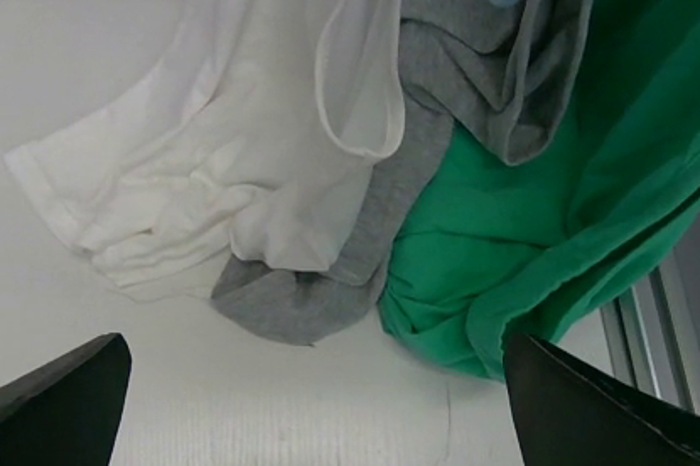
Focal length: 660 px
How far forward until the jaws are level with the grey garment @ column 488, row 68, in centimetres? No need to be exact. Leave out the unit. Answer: 25
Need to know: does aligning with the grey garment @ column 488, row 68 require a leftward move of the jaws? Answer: nope
